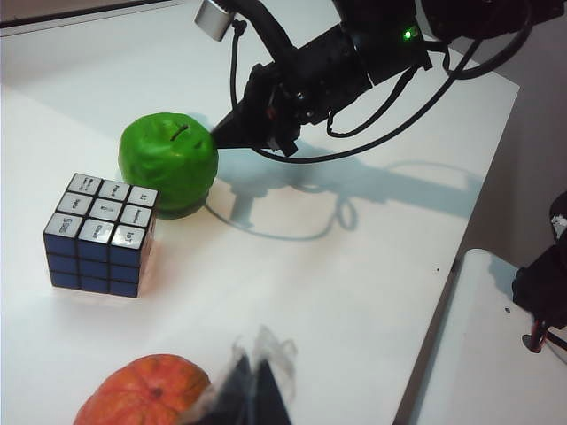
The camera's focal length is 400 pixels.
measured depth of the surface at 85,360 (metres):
0.255
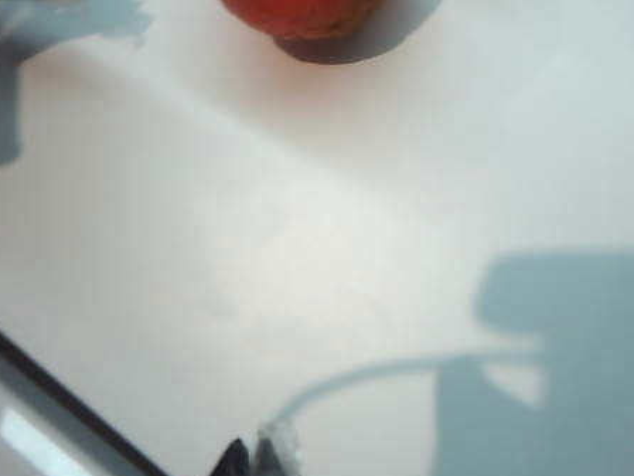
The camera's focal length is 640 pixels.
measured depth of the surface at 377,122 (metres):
0.243
